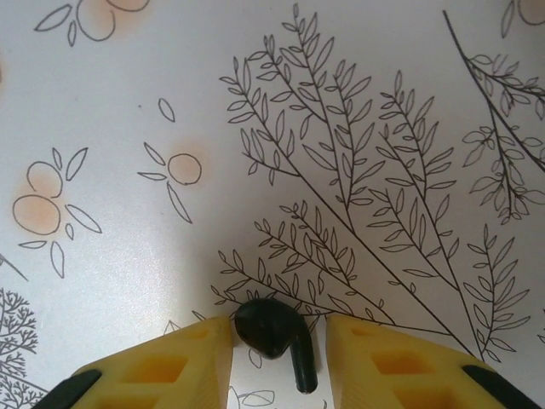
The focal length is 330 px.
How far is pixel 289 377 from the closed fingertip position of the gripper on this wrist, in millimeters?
16

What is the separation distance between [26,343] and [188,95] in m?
0.088

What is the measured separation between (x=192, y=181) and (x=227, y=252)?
0.82 inches

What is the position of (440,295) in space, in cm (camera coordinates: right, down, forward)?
(4.5, 2.5, 9.0)

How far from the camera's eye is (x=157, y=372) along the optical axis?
7.2 centimetres

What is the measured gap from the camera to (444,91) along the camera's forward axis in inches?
3.04

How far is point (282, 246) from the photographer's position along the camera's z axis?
0.088 meters

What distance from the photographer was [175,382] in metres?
0.060

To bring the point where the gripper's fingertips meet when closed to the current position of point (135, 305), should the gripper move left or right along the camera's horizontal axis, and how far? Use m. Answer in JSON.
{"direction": "left", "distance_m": 0.040}

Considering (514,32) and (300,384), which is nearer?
(514,32)

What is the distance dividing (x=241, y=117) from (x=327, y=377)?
0.078 meters

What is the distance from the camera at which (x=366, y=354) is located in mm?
68

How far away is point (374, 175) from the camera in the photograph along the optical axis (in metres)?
0.082

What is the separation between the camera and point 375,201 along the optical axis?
0.084m

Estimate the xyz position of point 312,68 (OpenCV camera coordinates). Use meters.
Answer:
(0.009, -0.031, 0.077)

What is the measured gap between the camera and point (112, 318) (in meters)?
0.095

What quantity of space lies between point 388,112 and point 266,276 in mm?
52

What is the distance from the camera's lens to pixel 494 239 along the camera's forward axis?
0.281ft

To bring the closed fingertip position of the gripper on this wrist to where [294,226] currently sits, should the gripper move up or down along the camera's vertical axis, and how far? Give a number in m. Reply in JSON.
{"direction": "up", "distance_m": 0.030}

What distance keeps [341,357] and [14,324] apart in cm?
9.4

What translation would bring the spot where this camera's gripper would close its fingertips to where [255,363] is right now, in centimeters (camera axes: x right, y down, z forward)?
(-0.7, 1.1, 0.3)

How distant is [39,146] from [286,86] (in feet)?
0.209

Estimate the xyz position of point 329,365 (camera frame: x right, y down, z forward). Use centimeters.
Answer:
(1.5, 4.3, 8.8)
